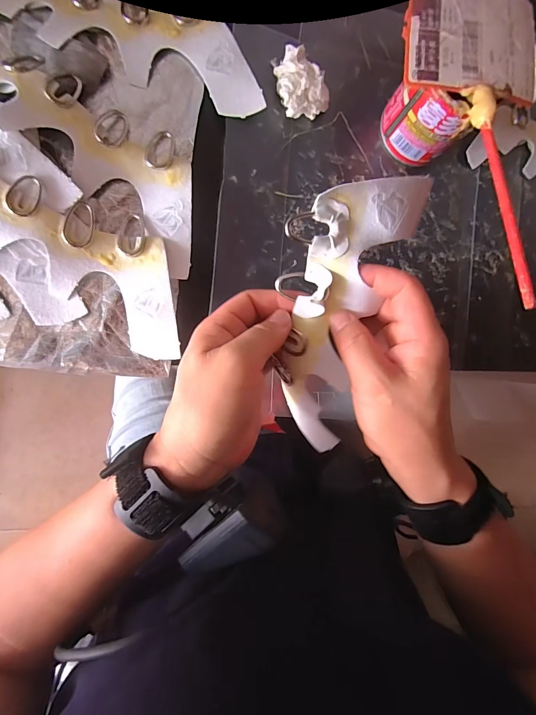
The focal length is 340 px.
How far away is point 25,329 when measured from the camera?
0.258 m

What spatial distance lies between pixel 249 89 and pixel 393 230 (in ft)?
0.542

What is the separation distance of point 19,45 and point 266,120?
182mm

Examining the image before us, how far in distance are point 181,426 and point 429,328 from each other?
144 mm

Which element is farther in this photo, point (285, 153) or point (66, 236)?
point (285, 153)

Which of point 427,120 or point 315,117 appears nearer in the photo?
point 427,120

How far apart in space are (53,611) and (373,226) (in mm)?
289

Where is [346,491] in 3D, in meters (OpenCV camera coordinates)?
(0.054, 0.092, 0.236)

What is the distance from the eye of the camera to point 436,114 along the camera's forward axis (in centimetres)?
24.5

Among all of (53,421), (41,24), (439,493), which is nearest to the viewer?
(439,493)

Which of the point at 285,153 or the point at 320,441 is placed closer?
the point at 320,441

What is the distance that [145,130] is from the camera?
27.1cm

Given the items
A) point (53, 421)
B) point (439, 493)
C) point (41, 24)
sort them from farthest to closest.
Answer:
point (53, 421) > point (41, 24) > point (439, 493)

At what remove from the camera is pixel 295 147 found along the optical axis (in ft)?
0.946

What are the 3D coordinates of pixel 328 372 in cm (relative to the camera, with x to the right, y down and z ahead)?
(4.0, 1.0, 22.5)

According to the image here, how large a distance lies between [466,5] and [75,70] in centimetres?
27.2

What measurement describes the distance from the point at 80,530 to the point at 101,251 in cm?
18.9

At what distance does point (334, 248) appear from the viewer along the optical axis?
0.207 metres

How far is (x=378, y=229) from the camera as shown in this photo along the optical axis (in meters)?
0.213

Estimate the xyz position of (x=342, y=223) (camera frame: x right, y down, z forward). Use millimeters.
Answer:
(45, -81, 209)

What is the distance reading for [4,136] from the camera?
8.97 inches

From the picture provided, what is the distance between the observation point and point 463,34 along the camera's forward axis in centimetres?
23.2

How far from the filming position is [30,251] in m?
0.250
